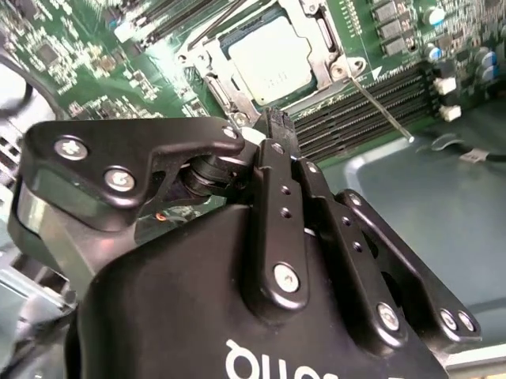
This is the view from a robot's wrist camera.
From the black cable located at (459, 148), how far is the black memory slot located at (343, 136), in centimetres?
~7.2 cm.
